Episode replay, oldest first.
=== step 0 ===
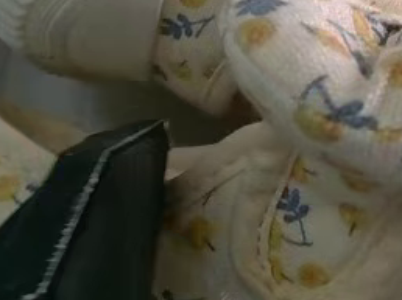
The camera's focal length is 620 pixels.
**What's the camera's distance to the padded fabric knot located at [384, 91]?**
~74 millimeters

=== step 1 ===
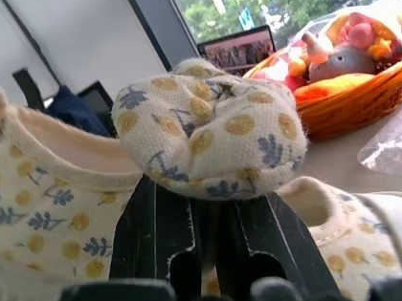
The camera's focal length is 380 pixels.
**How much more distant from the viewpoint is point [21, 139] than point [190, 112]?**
~46 millimeters

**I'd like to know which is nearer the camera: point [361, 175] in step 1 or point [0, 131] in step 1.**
point [0, 131] in step 1

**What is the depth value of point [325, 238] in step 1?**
~154 millimeters

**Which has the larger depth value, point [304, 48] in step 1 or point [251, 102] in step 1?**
point [304, 48] in step 1

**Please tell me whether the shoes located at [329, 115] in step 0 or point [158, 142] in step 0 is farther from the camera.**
point [158, 142] in step 0

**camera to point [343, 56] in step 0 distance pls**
~80 millimeters

